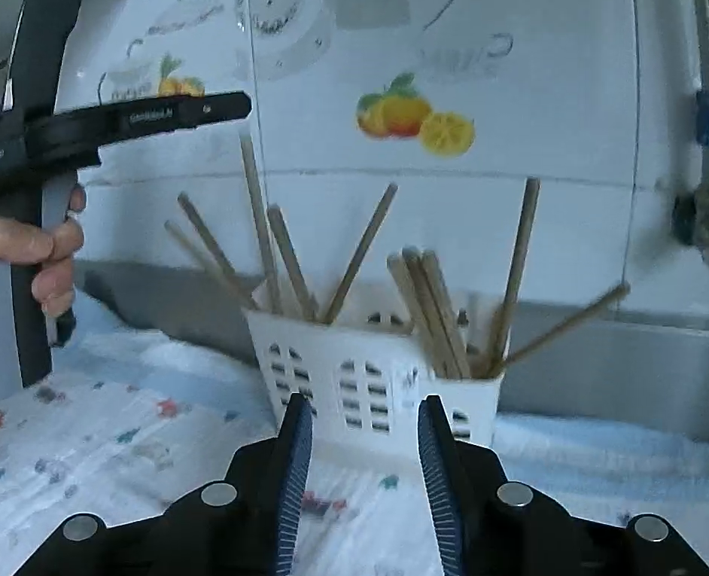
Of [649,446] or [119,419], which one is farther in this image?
[119,419]

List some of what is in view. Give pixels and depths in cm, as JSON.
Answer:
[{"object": "cloth", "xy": [136, 496], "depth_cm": 34.2}, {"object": "white slotted holder", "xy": [362, 376], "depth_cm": 32.4}]

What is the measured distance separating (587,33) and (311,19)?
22.7cm

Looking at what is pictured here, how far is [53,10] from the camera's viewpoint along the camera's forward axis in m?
0.149

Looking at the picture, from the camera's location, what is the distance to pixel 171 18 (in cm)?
39.3

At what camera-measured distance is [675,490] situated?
29.0cm

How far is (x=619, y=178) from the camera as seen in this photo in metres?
0.315

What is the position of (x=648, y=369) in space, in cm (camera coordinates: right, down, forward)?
(25.4, 7.0, 33.9)

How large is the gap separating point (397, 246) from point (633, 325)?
0.716 ft

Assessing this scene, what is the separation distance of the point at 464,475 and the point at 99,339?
59.9 centimetres

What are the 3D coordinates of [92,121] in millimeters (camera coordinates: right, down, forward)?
(-113, -71, 167)

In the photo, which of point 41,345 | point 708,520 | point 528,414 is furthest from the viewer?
point 528,414

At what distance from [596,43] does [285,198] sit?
30.8cm

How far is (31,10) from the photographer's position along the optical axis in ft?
0.463

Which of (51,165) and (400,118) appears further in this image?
(400,118)

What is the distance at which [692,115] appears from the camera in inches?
10.62

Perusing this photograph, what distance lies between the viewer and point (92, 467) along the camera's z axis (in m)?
0.371

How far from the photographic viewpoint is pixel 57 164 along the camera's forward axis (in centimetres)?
17.5
